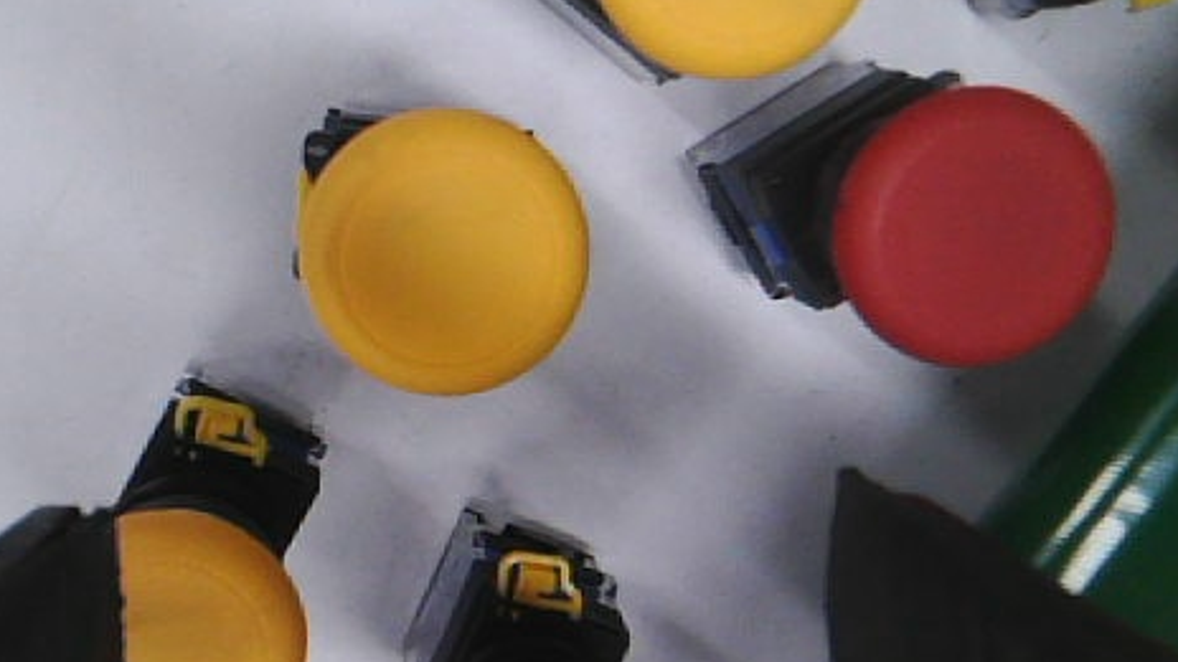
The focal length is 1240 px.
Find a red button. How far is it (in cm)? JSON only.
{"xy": [976, 201], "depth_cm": 16.8}
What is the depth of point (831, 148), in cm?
20.2
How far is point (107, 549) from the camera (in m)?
0.113
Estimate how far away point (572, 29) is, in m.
0.234
